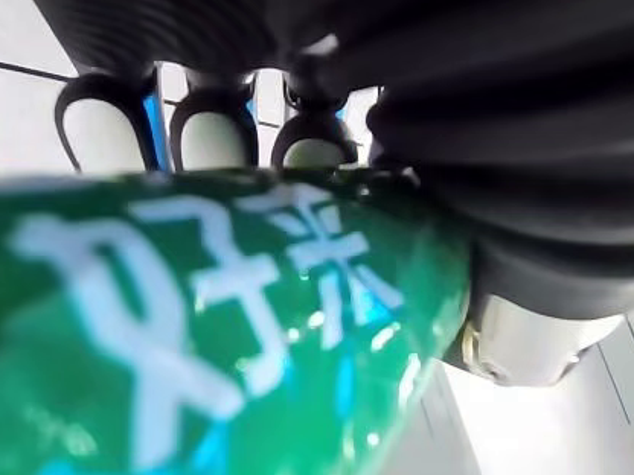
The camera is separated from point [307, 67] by 3.2 inches.
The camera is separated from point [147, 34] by 3.0 inches.
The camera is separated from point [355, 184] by 2.9 inches.
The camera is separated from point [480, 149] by 2.5 inches.
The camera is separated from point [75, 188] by 2.0 inches.
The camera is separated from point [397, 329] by 2.7 inches.
